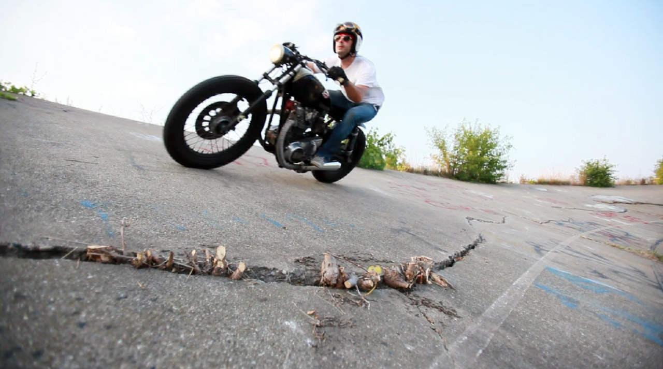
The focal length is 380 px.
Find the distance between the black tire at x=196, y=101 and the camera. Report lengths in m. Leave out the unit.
2.40
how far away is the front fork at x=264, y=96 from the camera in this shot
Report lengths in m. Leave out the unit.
2.65
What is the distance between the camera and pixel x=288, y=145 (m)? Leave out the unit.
2.81
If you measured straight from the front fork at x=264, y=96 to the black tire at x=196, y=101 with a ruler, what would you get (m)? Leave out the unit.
0.46
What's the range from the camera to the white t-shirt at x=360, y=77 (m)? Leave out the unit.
3.02
